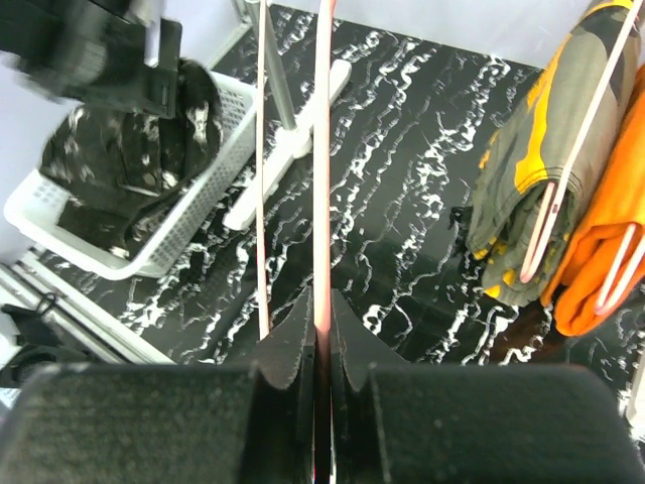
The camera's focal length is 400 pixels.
Question: What's the length of the vector from the point at 562,254 to the point at 367,357 in inches? Leave out the unit.
Answer: 13.6

Question: Find the distance between the point at 612,112 and the camera. (Unit: inches) Leave out the unit.
Answer: 12.4

Question: Looking at this photo, is the point at 26,103 or the point at 445,353 farther from where the picture was taken?
Answer: point at 26,103

Question: Is the point at 367,357 or is the point at 441,127 the farther one from the camera?
Answer: point at 441,127

Question: the depth at the point at 106,256 in inches? Leave out the unit.
Answer: 23.0

Question: Is the point at 562,254 more distant from the camera than 30 inches? Answer yes or no.
Answer: no

Question: If I drew a straight line from the point at 441,127 to the point at 612,112, how long would it be in inches? Leave out the unit.
Answer: 13.3

